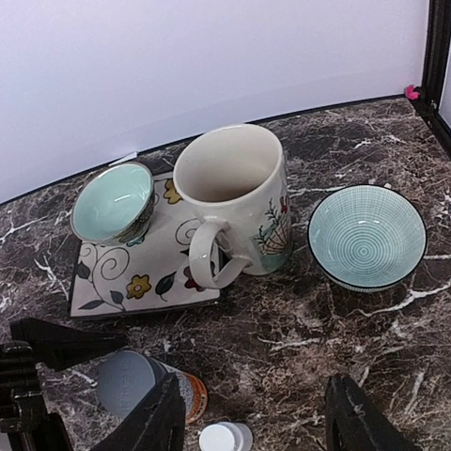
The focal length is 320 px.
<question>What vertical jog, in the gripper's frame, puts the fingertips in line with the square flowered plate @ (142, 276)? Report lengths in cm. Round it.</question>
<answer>down 12 cm</answer>
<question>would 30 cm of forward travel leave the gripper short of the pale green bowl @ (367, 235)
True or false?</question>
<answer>false</answer>
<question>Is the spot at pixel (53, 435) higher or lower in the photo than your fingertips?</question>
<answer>lower</answer>
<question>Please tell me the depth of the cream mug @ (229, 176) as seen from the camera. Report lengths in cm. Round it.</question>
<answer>31 cm</answer>
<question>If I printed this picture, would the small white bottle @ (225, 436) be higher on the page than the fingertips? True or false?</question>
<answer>false</answer>
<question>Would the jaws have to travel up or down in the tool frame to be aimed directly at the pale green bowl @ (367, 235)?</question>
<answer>down</answer>
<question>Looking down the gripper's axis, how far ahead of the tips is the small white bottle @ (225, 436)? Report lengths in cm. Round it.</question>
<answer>6 cm</answer>
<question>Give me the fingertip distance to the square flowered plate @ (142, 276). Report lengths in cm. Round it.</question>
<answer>30 cm</answer>
